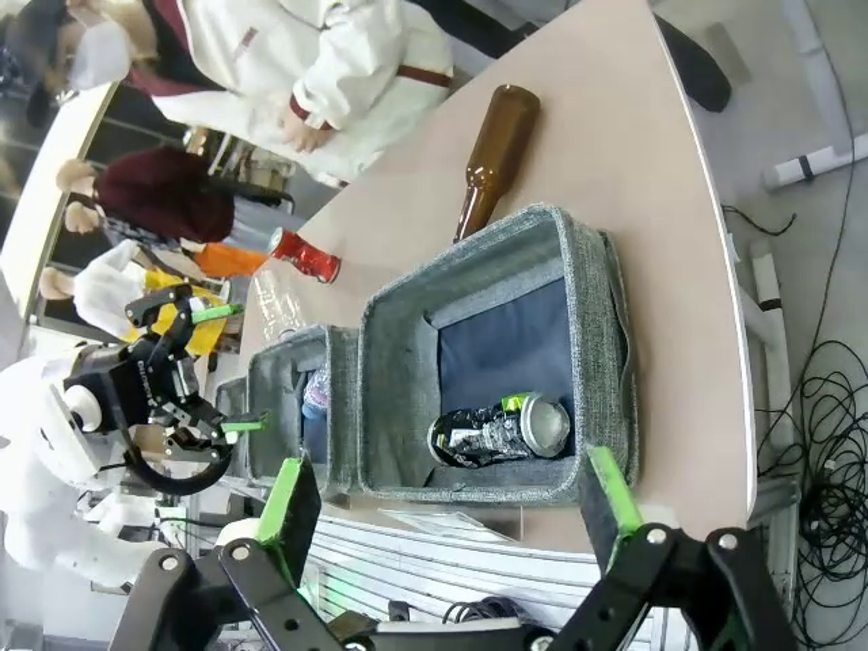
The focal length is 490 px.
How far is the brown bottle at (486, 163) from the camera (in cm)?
54.0
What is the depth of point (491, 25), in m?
1.056
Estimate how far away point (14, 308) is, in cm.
378.8
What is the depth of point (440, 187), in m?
0.643
